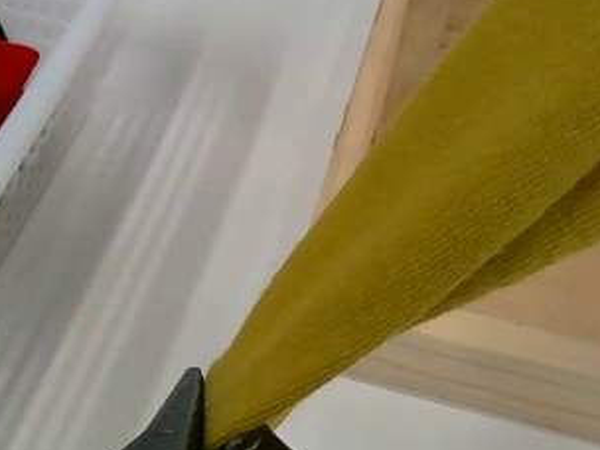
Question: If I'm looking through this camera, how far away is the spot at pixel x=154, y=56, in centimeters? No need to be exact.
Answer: approximately 45cm

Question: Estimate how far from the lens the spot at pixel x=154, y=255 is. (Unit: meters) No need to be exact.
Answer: approximately 0.37m

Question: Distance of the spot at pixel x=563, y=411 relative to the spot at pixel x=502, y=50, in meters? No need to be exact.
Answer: approximately 0.24m

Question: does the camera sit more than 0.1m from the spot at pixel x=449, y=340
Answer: yes

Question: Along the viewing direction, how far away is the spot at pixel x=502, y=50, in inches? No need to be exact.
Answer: approximately 4in

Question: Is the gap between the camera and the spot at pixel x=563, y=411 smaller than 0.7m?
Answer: yes

